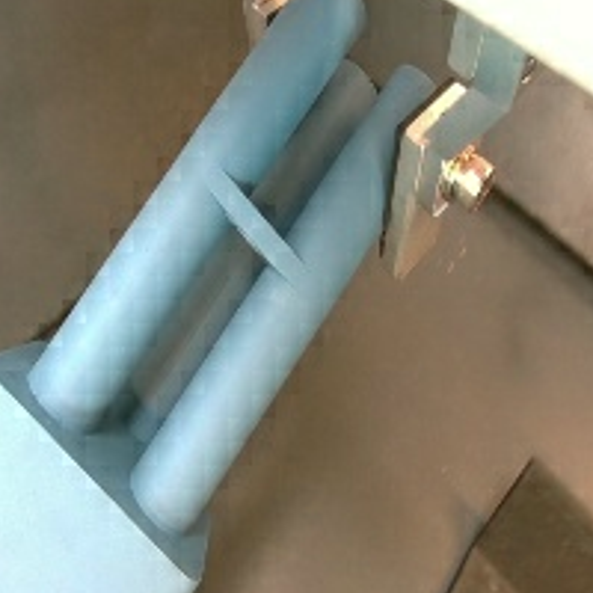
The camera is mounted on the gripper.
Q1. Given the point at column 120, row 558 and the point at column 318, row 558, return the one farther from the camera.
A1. point at column 318, row 558

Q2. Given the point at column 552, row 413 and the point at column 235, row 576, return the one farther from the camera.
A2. point at column 552, row 413

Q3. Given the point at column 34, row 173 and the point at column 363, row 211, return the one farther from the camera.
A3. point at column 34, row 173

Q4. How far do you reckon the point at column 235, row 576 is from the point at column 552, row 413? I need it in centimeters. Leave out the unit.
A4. 17

